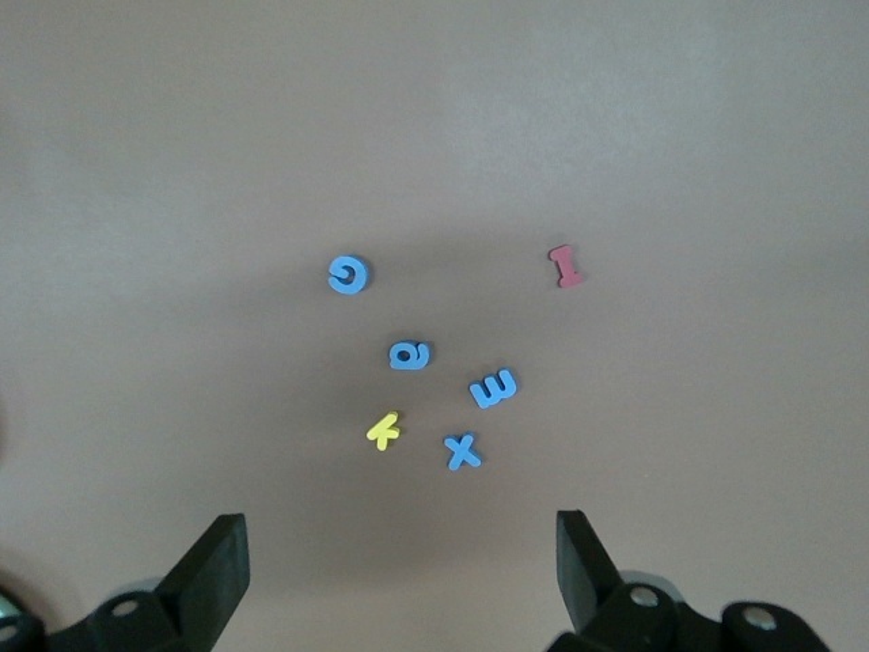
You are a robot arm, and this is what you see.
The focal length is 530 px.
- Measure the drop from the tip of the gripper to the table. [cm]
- approximately 28.9 cm
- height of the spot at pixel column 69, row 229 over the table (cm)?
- approximately 0.0 cm
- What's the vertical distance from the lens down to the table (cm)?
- approximately 43.1 cm
